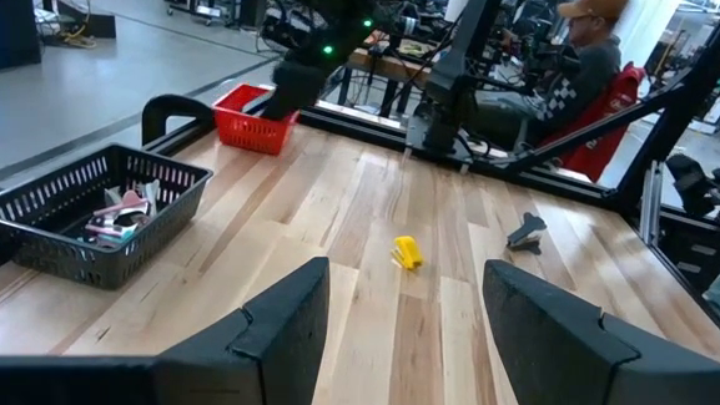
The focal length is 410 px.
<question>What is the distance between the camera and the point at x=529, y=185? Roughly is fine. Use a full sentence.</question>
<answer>The point at x=529, y=185 has a depth from the camera of 748 millimetres.</answer>
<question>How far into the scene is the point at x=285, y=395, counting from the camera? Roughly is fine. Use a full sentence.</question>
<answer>The point at x=285, y=395 has a depth from the camera of 69 millimetres.</answer>
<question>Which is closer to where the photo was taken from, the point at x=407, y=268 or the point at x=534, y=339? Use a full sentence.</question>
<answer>Looking at the point at x=407, y=268 and the point at x=534, y=339, what sits nearer the lens is the point at x=534, y=339.</answer>
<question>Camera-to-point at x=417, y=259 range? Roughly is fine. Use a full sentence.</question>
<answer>The point at x=417, y=259 appears at a camera distance of 442 millimetres.</answer>
